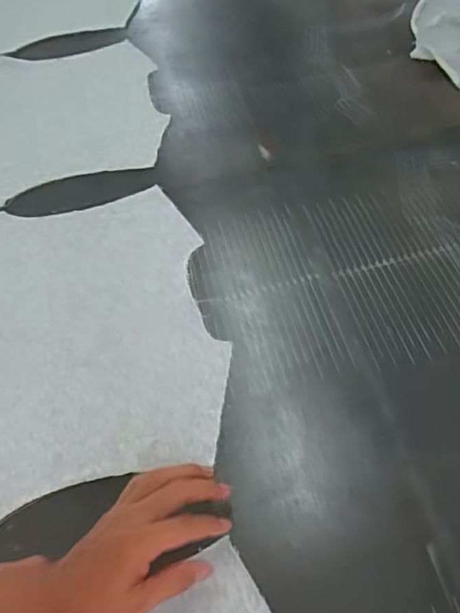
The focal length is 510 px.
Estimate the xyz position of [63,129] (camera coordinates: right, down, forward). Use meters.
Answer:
(-0.284, -0.305, 0.876)

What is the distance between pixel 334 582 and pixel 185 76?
2.811 ft

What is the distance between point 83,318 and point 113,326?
42mm

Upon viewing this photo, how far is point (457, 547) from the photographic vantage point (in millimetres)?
461

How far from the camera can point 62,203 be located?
765 millimetres

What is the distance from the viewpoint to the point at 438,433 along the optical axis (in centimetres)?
51.7

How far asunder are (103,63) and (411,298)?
30.56 inches

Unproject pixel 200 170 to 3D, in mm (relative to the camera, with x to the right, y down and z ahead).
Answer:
(-45, -215, 795)

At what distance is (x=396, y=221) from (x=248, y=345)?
0.273 m

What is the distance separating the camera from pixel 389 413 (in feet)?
1.770

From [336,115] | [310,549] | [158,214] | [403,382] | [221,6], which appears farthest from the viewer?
[221,6]

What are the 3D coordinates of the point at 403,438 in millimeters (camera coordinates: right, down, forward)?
(177, 134, 522)

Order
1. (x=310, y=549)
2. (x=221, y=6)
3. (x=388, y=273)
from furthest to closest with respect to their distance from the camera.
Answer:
1. (x=221, y=6)
2. (x=388, y=273)
3. (x=310, y=549)

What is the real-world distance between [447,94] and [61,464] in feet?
2.701

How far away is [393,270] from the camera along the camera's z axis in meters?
0.641

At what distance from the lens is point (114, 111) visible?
0.892 meters

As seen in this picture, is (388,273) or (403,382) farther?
(388,273)

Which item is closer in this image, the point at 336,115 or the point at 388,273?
the point at 388,273

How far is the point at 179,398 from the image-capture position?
0.568m

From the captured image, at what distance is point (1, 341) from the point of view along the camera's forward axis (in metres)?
0.642

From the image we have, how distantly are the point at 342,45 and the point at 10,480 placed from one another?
2.932 feet

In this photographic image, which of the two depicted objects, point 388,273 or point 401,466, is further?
point 388,273

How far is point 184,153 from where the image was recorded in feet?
2.722
